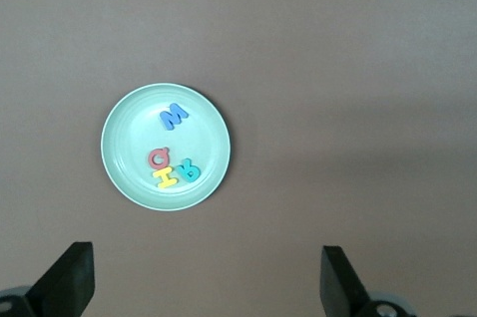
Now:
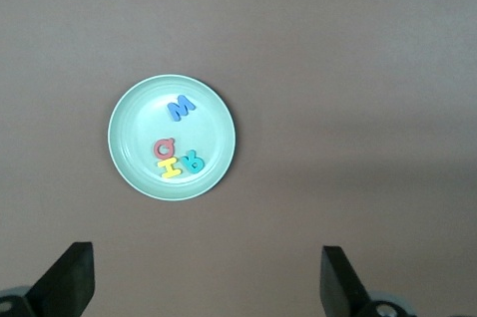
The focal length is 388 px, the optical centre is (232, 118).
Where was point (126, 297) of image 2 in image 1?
[128, 309]
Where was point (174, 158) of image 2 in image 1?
[169, 168]
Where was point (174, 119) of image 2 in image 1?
[167, 128]
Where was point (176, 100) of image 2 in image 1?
[168, 108]
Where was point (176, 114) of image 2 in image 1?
[169, 122]
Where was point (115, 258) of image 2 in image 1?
[115, 270]
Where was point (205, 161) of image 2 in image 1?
[200, 170]
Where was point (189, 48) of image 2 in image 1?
[179, 55]
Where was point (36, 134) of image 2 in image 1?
[29, 148]
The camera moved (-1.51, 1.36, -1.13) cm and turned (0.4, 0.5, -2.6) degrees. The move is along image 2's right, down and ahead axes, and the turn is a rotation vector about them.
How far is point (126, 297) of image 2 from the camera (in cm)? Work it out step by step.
Same point in image 1: (128, 309)
Lens distortion: small
Without the rotation = (128, 309) rotated by (-0.4, -0.5, 2.6) degrees = (115, 308)
Shift in x = 115 - 126 = -11 px
Pixels from centre = 115 - 232 = -117 px
Depth = (focal length * move right - pixels from centre * move ahead) / shift = (388 * (-1.51) - (-117) * (-1.13)) / (-11) = (-585.88 - 132.21) / (-11) = -718.09 / (-11) = 65.3 cm
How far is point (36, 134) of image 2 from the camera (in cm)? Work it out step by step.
Same point in image 1: (29, 148)
Lens distortion: small
Without the rotation = (29, 148) rotated by (-0.4, -0.5, 2.6) degrees = (23, 142)
Shift in x = 23 - 36 = -13 px
Pixels from centre = 23 - 232 = -209 px
Depth = (focal length * move right - pixels from centre * move ahead) / shift = (388 * (-1.51) - (-209) * (-1.13)) / (-13) = (-585.88 - 236.17) / (-13) = -822.05 / (-13) = 63.2 cm
